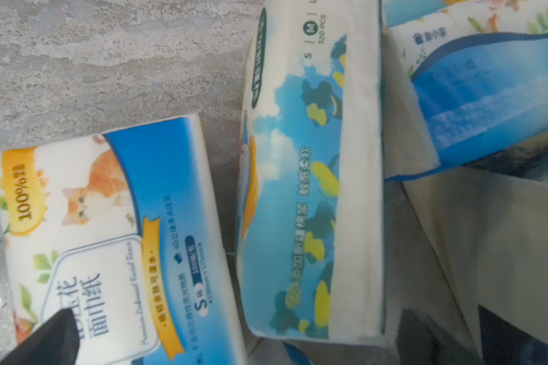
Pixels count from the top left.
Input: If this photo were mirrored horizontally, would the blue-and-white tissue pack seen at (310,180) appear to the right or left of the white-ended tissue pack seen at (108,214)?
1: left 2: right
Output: 1
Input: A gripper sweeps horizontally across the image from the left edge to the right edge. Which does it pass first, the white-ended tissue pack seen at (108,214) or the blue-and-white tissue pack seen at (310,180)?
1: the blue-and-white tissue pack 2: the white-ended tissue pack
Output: 2
